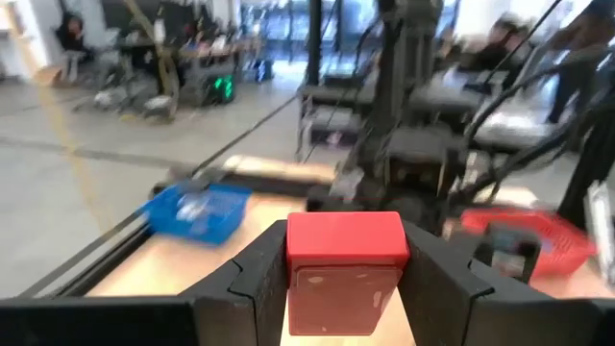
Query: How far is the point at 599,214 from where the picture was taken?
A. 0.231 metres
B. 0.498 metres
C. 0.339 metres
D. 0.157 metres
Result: B. 0.498 metres
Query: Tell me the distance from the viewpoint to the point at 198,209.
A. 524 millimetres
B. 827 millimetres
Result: A. 524 millimetres
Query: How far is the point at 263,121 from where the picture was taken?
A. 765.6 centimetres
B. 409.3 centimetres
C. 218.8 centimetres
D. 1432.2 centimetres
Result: B. 409.3 centimetres
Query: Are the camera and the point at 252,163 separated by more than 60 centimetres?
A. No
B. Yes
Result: B. Yes
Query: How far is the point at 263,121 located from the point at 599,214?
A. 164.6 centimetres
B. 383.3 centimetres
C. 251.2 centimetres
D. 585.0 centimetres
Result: B. 383.3 centimetres
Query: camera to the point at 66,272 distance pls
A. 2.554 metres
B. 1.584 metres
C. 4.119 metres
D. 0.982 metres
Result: B. 1.584 metres
